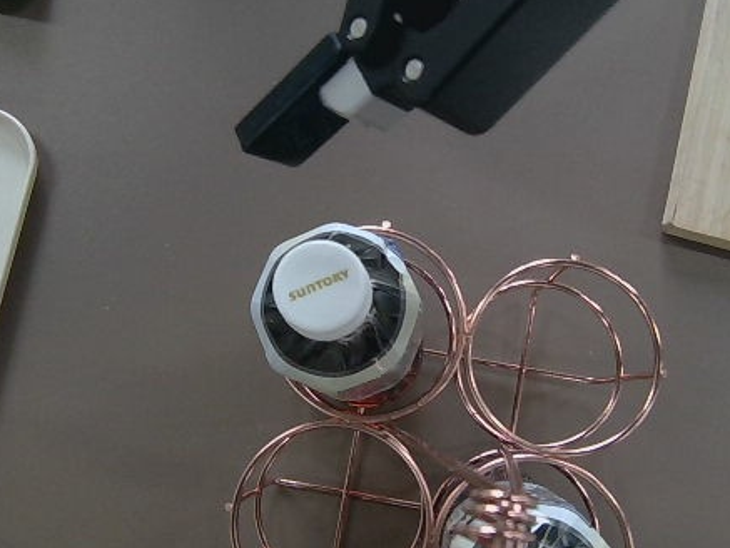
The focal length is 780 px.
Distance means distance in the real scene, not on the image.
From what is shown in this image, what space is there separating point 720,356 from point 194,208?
32.9cm

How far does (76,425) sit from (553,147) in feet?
1.081

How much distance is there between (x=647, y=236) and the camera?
47.2cm

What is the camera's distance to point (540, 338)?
459mm

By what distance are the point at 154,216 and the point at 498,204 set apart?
0.682 ft

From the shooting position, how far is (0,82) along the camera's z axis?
48.9 cm

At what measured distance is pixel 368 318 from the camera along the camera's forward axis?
0.275m

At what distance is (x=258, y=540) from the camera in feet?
1.429

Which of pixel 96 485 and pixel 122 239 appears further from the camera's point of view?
pixel 122 239

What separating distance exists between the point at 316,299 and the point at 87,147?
273mm

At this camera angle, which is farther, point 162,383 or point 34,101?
point 34,101

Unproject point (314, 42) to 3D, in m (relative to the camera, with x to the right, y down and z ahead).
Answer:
(-0.031, -0.145, 0.497)

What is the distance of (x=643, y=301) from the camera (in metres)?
0.465

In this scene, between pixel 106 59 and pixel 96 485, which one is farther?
pixel 106 59

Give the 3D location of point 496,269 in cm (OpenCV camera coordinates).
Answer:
(8.0, -0.2, 46.8)

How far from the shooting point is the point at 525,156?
0.482m

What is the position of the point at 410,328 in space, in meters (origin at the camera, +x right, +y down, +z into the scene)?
(0.017, 0.021, 0.297)

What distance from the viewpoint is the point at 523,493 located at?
12.43 inches

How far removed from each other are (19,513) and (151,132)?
235mm

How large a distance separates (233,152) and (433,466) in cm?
22.4

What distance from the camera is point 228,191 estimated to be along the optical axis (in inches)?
18.76
